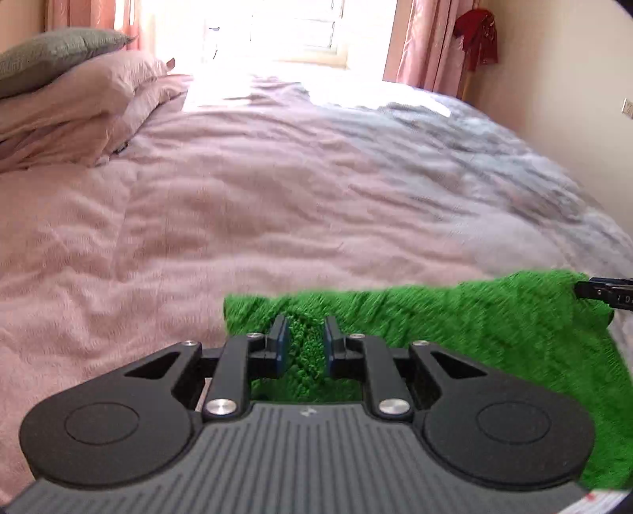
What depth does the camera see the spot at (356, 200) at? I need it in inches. Around 15.4 in.
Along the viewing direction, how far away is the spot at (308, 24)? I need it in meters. Its depth is about 1.958 m.
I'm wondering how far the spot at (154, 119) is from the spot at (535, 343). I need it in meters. 0.797 m
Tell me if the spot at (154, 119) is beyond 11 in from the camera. Yes
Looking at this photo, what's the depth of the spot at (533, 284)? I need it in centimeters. 21.4 cm from the camera.
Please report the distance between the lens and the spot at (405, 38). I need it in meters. Maybe 1.462 m.
